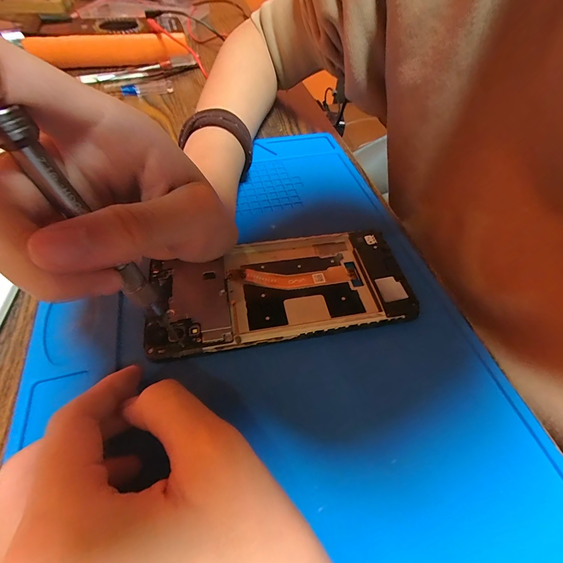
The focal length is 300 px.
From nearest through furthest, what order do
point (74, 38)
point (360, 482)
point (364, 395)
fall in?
point (360, 482) < point (364, 395) < point (74, 38)

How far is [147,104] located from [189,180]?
10.29 inches

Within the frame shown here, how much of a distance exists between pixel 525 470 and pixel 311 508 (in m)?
0.10

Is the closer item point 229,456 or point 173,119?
point 229,456

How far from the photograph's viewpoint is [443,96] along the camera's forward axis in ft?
0.73

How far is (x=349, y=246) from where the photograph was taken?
19.9cm

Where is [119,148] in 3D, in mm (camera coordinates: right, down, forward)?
(-52, -43, 97)

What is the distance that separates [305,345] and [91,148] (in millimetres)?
124

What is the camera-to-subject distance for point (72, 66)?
0.36m

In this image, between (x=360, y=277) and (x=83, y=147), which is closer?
(x=83, y=147)

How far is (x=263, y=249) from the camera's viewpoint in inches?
7.66

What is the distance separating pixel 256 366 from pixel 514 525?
0.12m

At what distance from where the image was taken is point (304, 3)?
0.24m

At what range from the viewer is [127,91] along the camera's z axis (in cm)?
32.6

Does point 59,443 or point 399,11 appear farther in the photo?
point 399,11

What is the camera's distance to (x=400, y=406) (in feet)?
0.49

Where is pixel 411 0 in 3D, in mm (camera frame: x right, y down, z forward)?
(84, -183, 195)

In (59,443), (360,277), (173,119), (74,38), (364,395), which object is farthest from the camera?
(74,38)

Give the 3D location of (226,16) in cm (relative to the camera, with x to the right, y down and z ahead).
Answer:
(-9.8, -47.5, 53.6)

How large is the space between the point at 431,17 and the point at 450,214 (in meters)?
0.15

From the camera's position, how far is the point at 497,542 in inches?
4.62

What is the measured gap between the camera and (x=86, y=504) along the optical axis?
72 mm

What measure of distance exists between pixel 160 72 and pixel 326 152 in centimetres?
24.9
